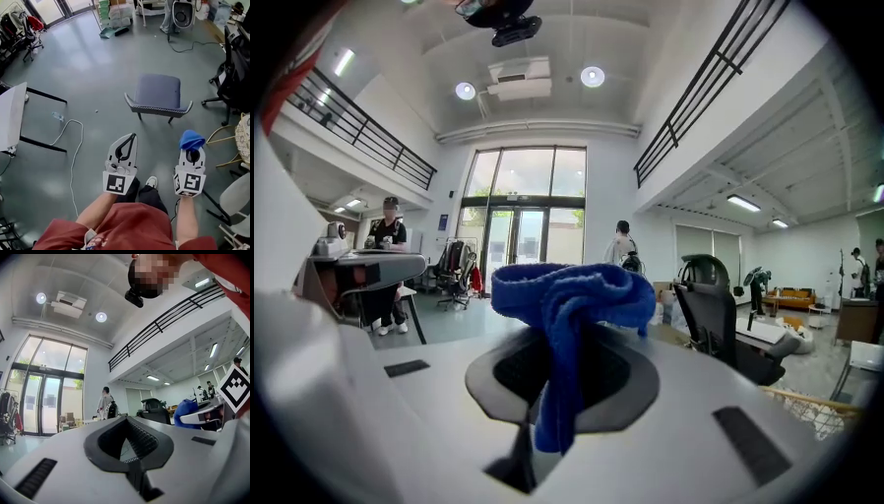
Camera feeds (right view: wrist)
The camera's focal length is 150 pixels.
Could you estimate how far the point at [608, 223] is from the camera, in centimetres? 340 centimetres
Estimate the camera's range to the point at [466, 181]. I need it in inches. 146 inches
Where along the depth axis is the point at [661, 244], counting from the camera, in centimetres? 337 centimetres
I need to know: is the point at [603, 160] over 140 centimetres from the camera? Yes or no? yes
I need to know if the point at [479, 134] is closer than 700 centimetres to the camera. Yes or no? yes
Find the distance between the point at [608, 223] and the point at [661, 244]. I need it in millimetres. 1494 millimetres
